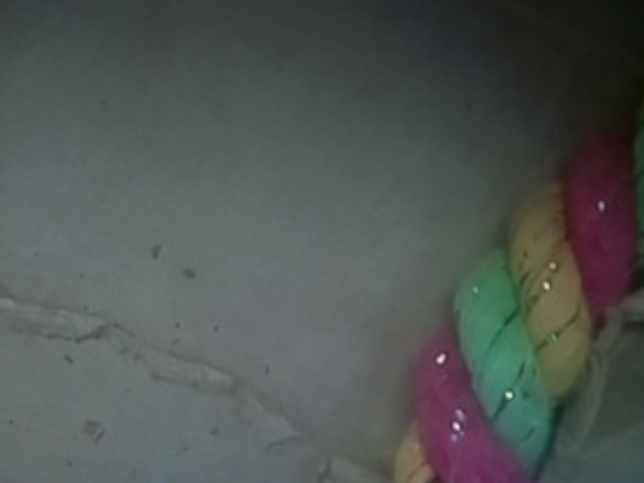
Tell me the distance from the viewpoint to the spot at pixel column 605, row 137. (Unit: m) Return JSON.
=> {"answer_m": 0.099}
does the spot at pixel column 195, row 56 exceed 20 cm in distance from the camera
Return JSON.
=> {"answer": false}
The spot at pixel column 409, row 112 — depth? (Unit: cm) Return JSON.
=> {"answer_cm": 10.6}
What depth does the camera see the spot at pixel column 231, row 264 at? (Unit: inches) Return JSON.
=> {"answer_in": 4.1}
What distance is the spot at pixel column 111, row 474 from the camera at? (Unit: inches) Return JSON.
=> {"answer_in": 3.9}
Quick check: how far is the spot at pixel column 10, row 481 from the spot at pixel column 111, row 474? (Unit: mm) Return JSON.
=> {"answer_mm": 14}
